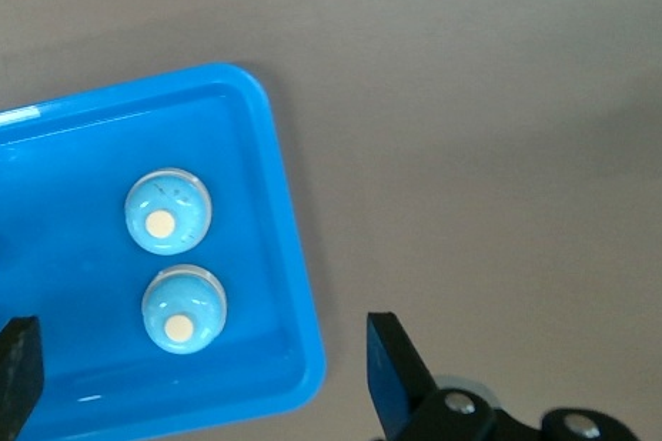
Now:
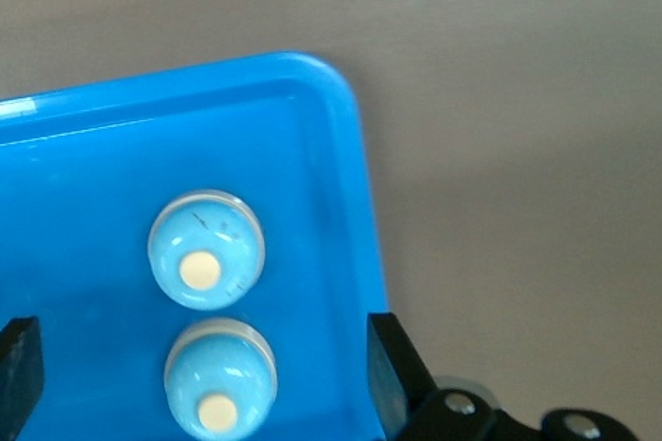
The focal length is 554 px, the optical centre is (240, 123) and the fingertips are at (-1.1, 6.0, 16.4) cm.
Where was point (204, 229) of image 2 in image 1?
[162, 195]
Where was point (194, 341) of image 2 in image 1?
[162, 281]
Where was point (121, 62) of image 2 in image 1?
[100, 76]
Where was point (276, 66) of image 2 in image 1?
[211, 74]
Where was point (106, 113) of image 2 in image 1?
[90, 114]
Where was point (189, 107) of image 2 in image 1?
[150, 107]
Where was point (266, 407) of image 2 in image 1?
[217, 326]
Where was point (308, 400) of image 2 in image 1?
[253, 324]
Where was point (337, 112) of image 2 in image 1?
[255, 107]
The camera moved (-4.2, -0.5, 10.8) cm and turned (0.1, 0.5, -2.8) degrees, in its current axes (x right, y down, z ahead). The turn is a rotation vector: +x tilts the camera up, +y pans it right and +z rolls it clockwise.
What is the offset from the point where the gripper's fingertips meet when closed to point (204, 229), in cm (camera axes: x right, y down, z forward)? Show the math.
Same point in image 1: (162, 195)
Lens distortion: small
With the camera's turn undone = (162, 195) rotated by (-0.1, -0.5, 2.8) degrees = (154, 192)
Shift in x = 154 − 204 = -50 px
Pixels from centre = 154 − 240 = -86 px
Depth = (focal length × move right − pixels from centre × move ahead) ÷ shift = (554 × (-4.2) − (-86) × 10.8) ÷ (-50) = (-2326.8 − (-928.8)) ÷ (-50) = -1398 ÷ (-50) = 28.0 cm
Right of the camera = (x − centre x) × depth ÷ focal length = (204 − 240) × 28.0 ÷ 554 = -1.8 cm
Down from the camera = (y − centre y) × depth ÷ focal length = (229 − 123) × 28.0 ÷ 554 = 5.4 cm
Offset = (right, down, depth) − fingertips = (-1.8, 5.4, 28.0) − (-1.1, 6.0, 16.4) = (-0.7, -0.6, 11.6) cm
Would the fingertips close on that exact spot? no
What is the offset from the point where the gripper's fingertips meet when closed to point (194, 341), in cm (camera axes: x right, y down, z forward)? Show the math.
Same point in image 1: (162, 281)
Lens distortion: small
With the camera's turn undone = (162, 281) rotated by (-0.1, -0.5, 2.8) degrees = (149, 278)
Shift in y = 278 − 341 = -63 px
Pixels from centre = 278 − 123 = 155 px
Depth = (focal length × move down − pixels from centre × move ahead) ÷ shift = (554 × (-0.5) − 155 × 10.8) ÷ (-63) = (-277 − 1674) ÷ (-63) = -1951 ÷ (-63) = 31.0 cm
Right of the camera = (x − centre x) × depth ÷ focal length = (194 − 240) × 31.0 ÷ 554 = -2.6 cm
Down from the camera = (y − centre y) × depth ÷ focal length = (341 − 123) × 31.0 ÷ 554 = 12.2 cm
Offset = (right, down, depth) − fingertips = (-2.6, 12.2, 31.0) − (-1.1, 6.0, 16.4) = (-1.5, 6.2, 14.6) cm
Would the fingertips close on that exact spot? no
